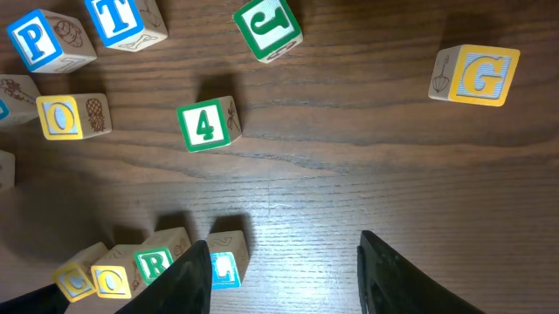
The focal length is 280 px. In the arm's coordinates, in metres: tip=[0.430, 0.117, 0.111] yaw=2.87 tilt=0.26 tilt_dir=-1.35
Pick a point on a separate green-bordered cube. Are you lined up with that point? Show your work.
Separate green-bordered cube: pixel (154, 260)
Going straight down, the gripper lands at: (297, 171)
Error right in the image ~ -0.103 m
Error up in the image ~ -0.065 m
Image right, in the arm's axes = (cos(yaw), sin(yaw)) = (cos(2.87), sin(2.87)) = (-0.963, 0.268)
Image up, in the arm's axes = (-sin(yaw), cos(yaw)) = (-0.268, -0.963)
Move = error right * image right + error up * image up = -0.103 * (-0.963, 0.268) + (-0.065) * (-0.268, -0.963) = (0.117, 0.035) m
Goal = tip + move = (0.430, 0.117) + (0.117, 0.035) = (0.547, 0.152) m
Length of the move = sqrt(0.117**2 + 0.035**2) = 0.122 m
Lined up (within 0.02 m)? 0.122 >= 0.02, so no
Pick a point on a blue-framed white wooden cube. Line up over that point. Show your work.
Blue-framed white wooden cube: pixel (47, 35)
Going straight down, the gripper lands at: (297, 171)
Error right in the image ~ -0.156 m
Error up in the image ~ 0.091 m
Image right, in the arm's axes = (cos(yaw), sin(yaw)) = (cos(2.87), sin(2.87)) = (-0.963, 0.268)
Image up, in the arm's axes = (-sin(yaw), cos(yaw)) = (-0.268, -0.963)
Move = error right * image right + error up * image up = -0.156 * (-0.963, 0.268) + 0.091 * (-0.268, -0.963) = (0.126, -0.129) m
Goal = tip + move = (0.430, 0.117) + (0.126, -0.129) = (0.556, -0.012) m
Length of the move = sqrt(0.126**2 + (-0.129)**2) = 0.180 m
Lined up to begin with (within 0.02 m)? 0.180 >= 0.02, so no
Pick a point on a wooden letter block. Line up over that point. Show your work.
Wooden letter block: pixel (474, 70)
Going straight down, the gripper lands at: (297, 171)
Error right in the image ~ 0.095 m
Error up in the image ~ 0.068 m
Image right, in the arm's axes = (cos(yaw), sin(yaw)) = (cos(2.87), sin(2.87)) = (-0.963, 0.268)
Image up, in the arm's axes = (-sin(yaw), cos(yaw)) = (-0.268, -0.963)
Move = error right * image right + error up * image up = 0.095 * (-0.963, 0.268) + 0.068 * (-0.268, -0.963) = (-0.110, -0.040) m
Goal = tip + move = (0.430, 0.117) + (-0.110, -0.040) = (0.320, 0.077) m
Length of the move = sqrt((-0.110)**2 + (-0.040)**2) = 0.117 m
Lined up to begin with (within 0.02 m)? 0.117 >= 0.02, so no
